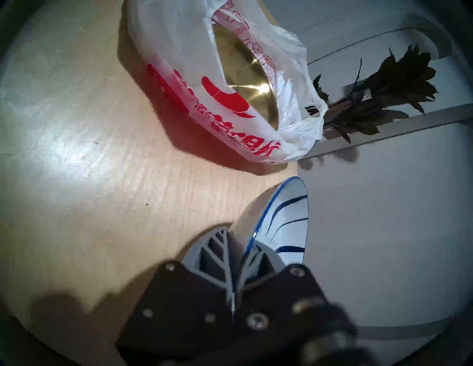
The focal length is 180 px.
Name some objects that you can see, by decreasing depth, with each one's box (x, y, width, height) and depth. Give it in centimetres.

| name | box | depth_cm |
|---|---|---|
| gold metal bowl | [213, 24, 66, 106] | 34.3 |
| white plastic bag | [128, 0, 199, 163] | 14.4 |

